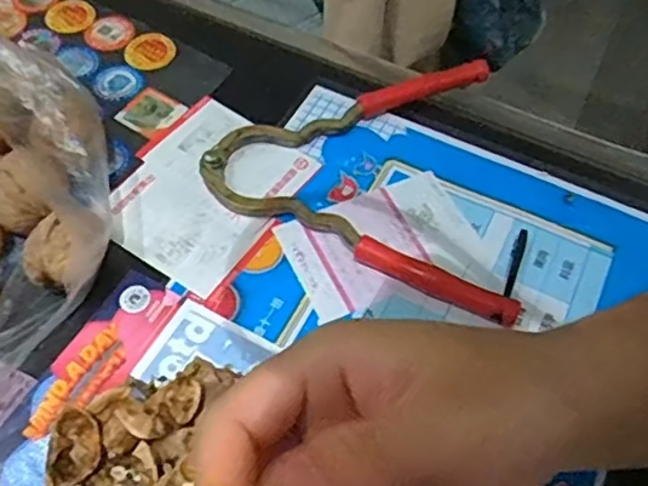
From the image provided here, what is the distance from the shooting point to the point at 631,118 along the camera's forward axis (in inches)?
57.98

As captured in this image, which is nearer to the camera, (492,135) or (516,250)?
(516,250)

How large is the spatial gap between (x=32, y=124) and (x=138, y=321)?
10.8cm

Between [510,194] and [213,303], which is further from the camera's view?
[510,194]

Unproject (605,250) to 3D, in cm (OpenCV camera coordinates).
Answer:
(14.2, 0.4, 35.5)

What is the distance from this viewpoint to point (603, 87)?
1.410m

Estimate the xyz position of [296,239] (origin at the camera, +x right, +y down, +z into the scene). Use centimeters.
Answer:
(-1.4, -0.2, 34.9)

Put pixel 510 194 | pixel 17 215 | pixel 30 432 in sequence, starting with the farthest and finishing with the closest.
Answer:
pixel 510 194
pixel 17 215
pixel 30 432

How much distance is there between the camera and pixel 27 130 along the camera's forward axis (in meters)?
0.330

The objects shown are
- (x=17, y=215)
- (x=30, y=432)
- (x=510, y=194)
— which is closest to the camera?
(x=30, y=432)

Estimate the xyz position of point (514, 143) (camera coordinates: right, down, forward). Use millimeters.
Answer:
(107, -56, 394)

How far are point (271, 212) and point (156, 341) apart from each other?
8.7cm

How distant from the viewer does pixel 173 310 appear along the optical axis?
326 millimetres

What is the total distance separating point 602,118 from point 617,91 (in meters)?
0.093

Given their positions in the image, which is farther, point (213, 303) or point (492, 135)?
point (492, 135)

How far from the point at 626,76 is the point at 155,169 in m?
1.213

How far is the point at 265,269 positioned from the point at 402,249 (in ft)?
0.227

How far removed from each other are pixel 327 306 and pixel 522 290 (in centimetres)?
9.5

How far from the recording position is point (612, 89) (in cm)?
141.2

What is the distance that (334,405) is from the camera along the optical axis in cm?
17.5

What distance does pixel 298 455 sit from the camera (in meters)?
0.153

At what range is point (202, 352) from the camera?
315mm

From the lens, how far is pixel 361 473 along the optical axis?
0.151 m
